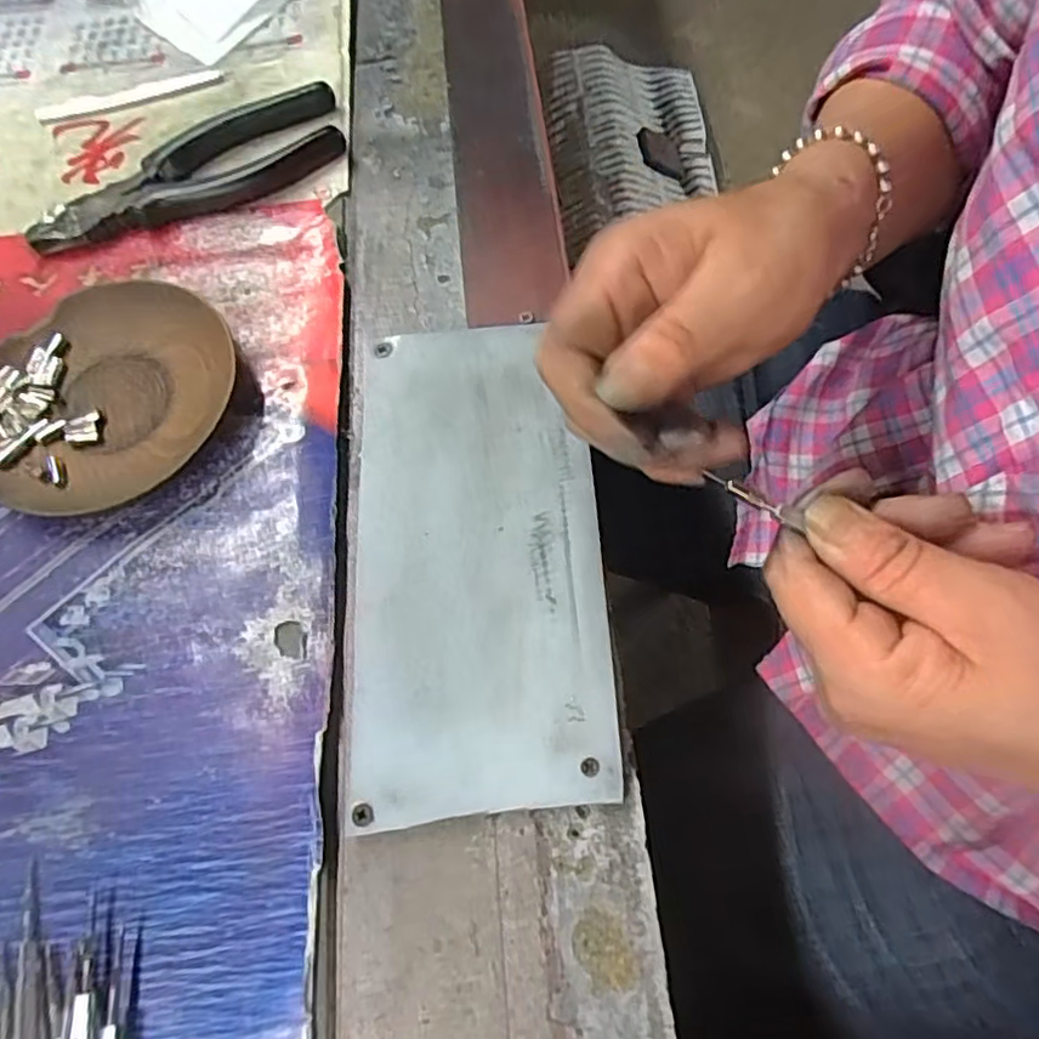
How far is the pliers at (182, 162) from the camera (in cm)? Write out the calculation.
Edge pixels: (25, 235), (336, 110)
True size across the line of sight ≈ 17.2 cm
Size in pixels = √((336 − 25)² + (235 − 110)²) = 335 px
Focal length ≈ 710 px
Depth = focal length × true size ÷ size in pixels = 710 × 17.2 ÷ 335 = 36.5 cm
